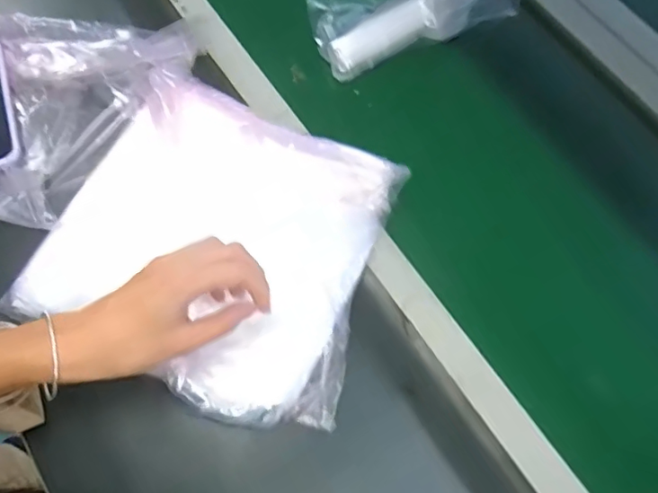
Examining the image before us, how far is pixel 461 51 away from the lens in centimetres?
58.5

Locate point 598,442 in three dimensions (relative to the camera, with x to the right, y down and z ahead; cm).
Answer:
(22.8, 16.7, 49.8)

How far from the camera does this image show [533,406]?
1.734 feet

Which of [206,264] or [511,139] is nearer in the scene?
[206,264]

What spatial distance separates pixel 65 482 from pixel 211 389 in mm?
180

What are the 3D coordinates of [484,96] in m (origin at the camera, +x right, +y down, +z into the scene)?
(0.158, -0.154, 0.583)

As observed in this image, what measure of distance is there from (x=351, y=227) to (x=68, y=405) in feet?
0.956

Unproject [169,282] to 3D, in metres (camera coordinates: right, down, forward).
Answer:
(-0.104, 0.023, 0.353)

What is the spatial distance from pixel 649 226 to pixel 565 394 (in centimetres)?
16.8

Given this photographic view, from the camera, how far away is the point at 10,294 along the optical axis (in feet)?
1.425

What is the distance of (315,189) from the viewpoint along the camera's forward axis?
1.572 feet

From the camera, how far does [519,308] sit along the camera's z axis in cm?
55.5

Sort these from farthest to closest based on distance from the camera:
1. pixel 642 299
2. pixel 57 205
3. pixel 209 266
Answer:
1. pixel 642 299
2. pixel 57 205
3. pixel 209 266

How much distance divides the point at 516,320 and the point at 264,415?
27.1 cm

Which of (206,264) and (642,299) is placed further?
(642,299)

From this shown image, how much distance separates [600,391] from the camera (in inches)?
20.17

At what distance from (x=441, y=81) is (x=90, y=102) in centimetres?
35.4

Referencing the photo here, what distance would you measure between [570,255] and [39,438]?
50.7 centimetres

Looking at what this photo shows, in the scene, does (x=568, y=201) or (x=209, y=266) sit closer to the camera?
(x=209, y=266)

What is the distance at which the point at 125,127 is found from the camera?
1.633 feet

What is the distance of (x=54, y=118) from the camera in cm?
49.5

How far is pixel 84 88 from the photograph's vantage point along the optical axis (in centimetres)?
49.6

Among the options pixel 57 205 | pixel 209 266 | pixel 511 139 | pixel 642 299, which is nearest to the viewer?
pixel 209 266
